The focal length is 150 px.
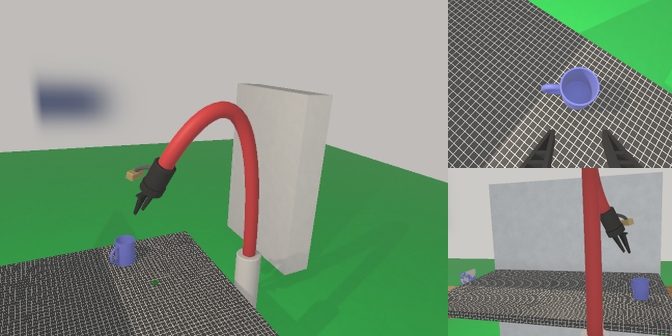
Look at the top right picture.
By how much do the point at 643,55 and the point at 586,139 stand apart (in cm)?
100.2

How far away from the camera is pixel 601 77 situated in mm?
328

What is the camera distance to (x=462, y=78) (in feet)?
1.139

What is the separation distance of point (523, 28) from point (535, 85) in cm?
15.3

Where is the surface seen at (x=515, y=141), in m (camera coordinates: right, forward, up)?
(-0.085, 0.307, -0.113)

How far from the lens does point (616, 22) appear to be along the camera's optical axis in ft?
3.708

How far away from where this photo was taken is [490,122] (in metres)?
0.319

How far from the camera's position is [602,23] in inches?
44.67

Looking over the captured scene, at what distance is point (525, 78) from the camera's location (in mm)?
338

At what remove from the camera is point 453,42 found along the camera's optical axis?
371mm

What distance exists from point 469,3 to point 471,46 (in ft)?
0.415

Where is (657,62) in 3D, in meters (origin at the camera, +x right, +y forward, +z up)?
(0.725, 1.027, 0.158)

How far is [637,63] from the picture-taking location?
3.398 feet

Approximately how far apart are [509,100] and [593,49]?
0.730 ft

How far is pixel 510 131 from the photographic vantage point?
31.2cm

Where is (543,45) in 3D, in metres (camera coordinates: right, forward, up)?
(-0.038, 0.355, 0.093)
